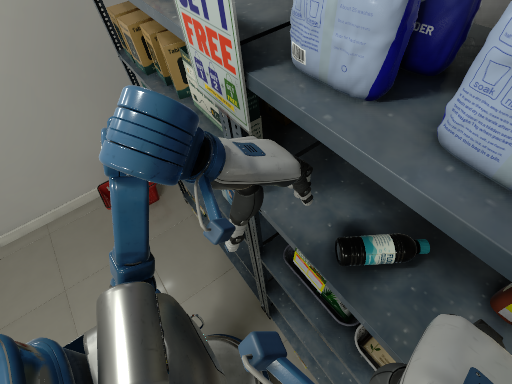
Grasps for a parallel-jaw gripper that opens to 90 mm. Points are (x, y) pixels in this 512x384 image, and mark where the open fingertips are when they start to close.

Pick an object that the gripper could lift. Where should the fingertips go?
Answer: [[377, 234], [388, 266]]

